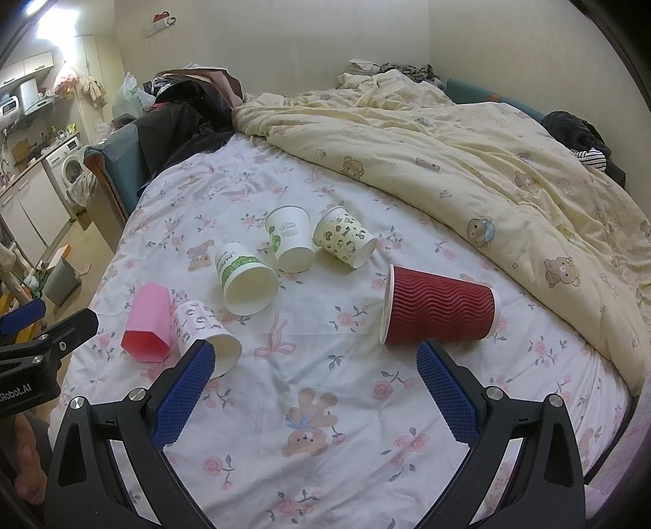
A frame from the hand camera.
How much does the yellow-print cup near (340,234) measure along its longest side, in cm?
8.6

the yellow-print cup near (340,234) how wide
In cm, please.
5.9

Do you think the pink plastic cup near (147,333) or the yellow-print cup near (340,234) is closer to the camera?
pink plastic cup

